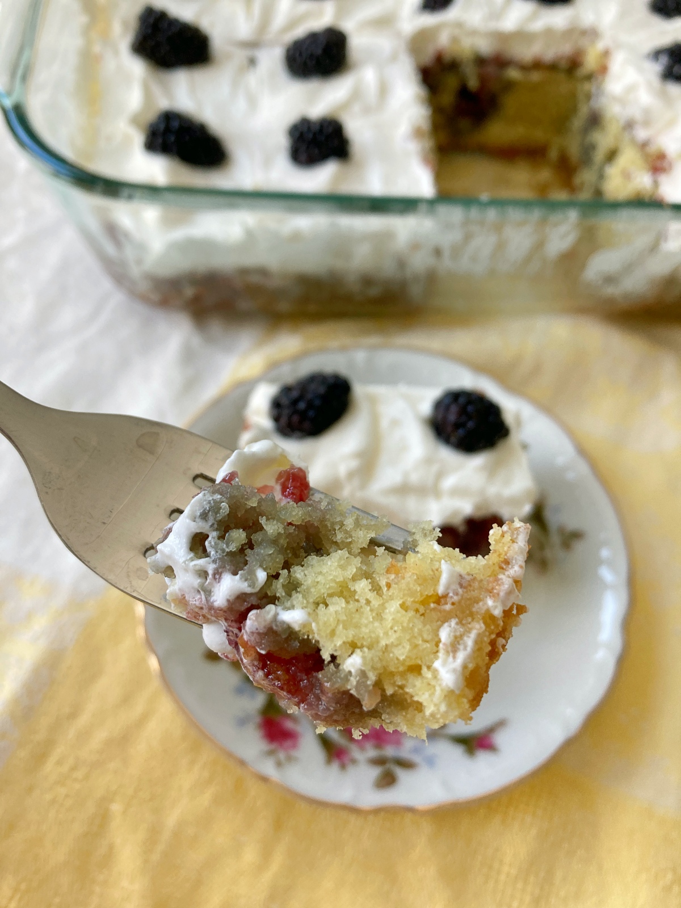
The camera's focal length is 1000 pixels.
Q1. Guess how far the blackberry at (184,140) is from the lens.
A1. About 0.313 metres.

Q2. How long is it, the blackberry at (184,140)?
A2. About 0.026 metres.

